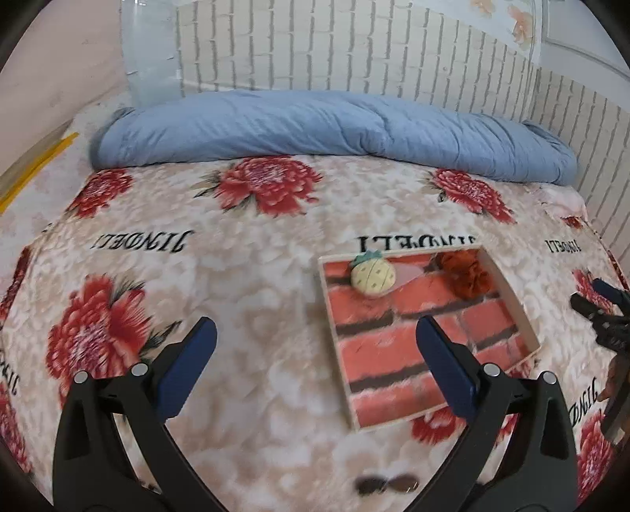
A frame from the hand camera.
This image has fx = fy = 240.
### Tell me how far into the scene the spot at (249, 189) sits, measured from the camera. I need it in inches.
20.6 in.

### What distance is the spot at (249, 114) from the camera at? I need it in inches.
23.8 in.

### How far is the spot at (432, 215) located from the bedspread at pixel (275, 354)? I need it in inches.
17.1 in.

